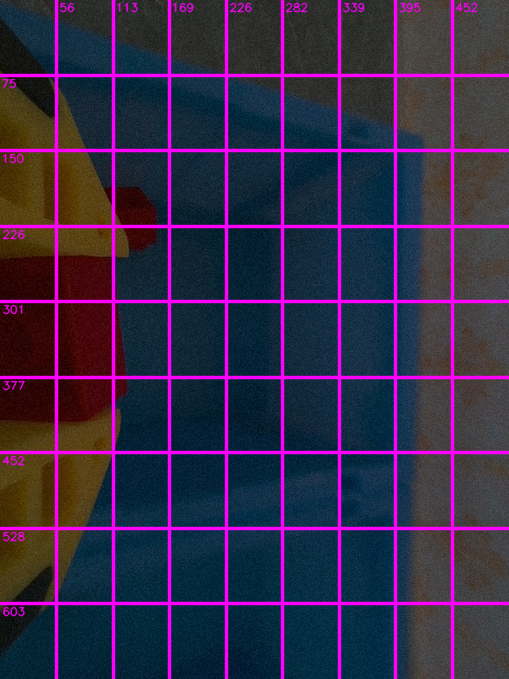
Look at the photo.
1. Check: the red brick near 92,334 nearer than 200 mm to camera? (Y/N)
Y
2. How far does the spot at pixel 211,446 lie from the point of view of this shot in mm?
195 mm
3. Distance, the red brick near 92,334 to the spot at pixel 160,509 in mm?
79 mm
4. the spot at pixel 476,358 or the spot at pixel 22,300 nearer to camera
the spot at pixel 22,300
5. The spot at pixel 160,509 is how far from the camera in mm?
131 mm
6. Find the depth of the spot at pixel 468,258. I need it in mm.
308 mm
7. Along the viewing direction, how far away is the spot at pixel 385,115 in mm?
317 mm
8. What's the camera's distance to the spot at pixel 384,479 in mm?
173 mm
